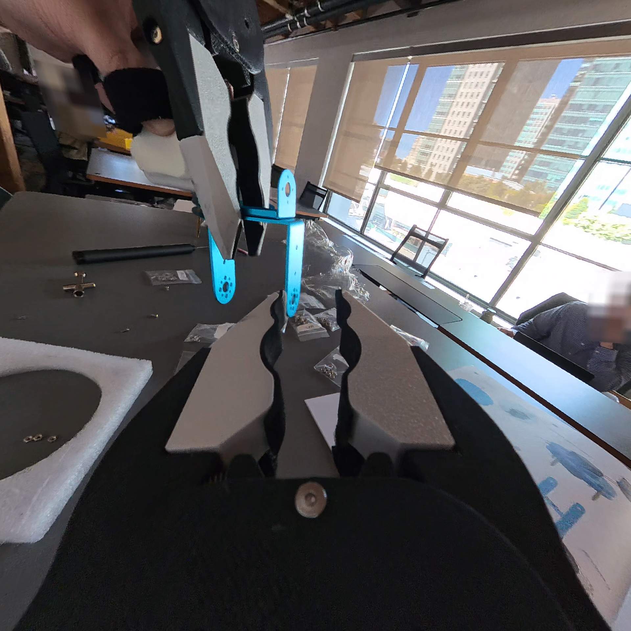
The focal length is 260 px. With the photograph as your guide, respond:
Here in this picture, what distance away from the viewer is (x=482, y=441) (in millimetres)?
64

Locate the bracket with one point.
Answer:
(294, 252)

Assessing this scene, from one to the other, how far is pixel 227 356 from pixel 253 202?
133 millimetres

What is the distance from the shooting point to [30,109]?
296.6 centimetres

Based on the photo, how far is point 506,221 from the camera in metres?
3.012

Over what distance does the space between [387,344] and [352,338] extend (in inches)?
0.52

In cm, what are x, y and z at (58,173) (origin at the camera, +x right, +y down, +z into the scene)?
(-205.6, -113.8, 211.4)

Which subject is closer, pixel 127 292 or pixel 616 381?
pixel 127 292

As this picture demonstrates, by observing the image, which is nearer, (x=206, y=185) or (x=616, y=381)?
(x=206, y=185)

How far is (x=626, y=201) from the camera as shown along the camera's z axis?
230.1 cm

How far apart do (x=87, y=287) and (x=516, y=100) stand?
4.137 m

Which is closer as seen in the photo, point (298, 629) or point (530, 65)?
point (298, 629)

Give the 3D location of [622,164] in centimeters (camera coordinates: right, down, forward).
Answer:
(266.9, -130.8, 229.9)

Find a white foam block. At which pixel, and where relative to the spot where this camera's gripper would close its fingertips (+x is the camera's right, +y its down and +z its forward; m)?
[68,427], offset (-0.161, 0.087, 0.021)

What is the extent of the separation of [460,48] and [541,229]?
227.3 cm

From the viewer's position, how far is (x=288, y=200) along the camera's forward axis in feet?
0.523

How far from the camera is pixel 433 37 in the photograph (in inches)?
125.49

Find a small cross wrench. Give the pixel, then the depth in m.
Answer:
(79,285), 0.288 m

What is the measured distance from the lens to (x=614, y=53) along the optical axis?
2.219 m

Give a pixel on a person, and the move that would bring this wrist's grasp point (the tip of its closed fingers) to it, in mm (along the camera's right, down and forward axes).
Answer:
[563,341], offset (1489, 170, 1434)

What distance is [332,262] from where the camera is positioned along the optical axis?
609 millimetres

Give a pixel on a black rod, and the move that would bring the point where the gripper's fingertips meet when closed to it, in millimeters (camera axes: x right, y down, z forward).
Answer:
(136, 252), offset (-253, -76, 224)
